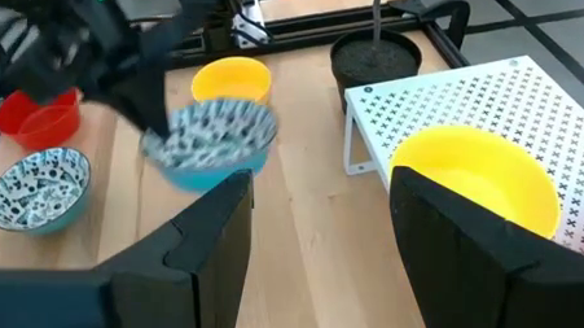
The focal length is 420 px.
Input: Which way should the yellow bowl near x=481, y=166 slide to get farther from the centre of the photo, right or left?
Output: right
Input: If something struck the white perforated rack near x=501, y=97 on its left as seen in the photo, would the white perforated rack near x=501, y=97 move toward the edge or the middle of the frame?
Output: the edge
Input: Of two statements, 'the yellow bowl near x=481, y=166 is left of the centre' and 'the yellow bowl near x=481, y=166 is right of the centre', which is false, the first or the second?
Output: the first
